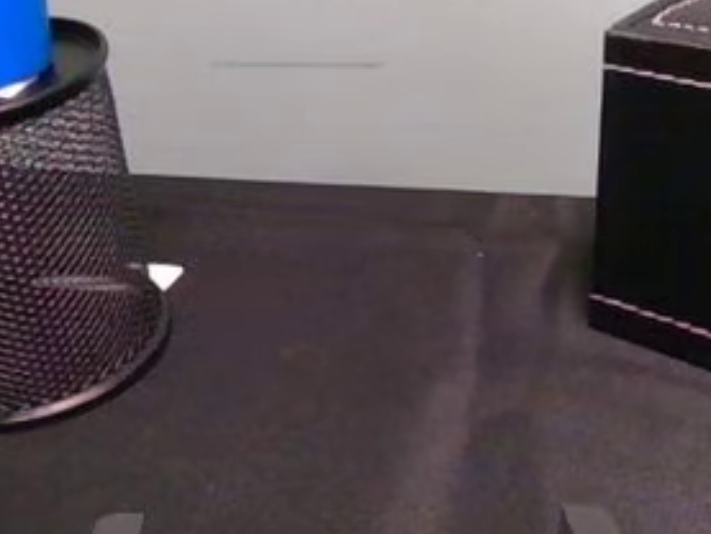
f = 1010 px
the spot at pixel x=630, y=376 farther than the spot at pixel x=540, y=504 by: 1.6 inches
the spot at pixel x=62, y=399 depth value: 11.4 inches
the spot at pixel x=581, y=383 camera depth: 11.5 inches
